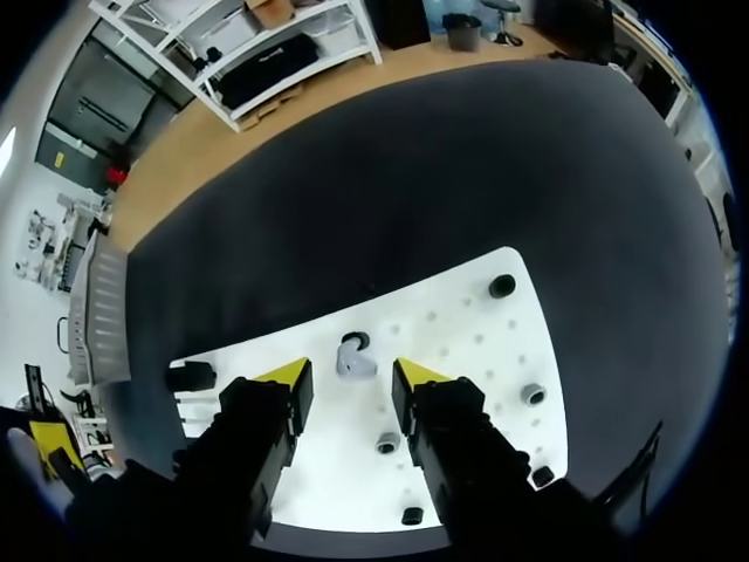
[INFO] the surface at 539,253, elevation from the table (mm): 0
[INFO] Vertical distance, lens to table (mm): 138
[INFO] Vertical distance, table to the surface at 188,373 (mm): 28
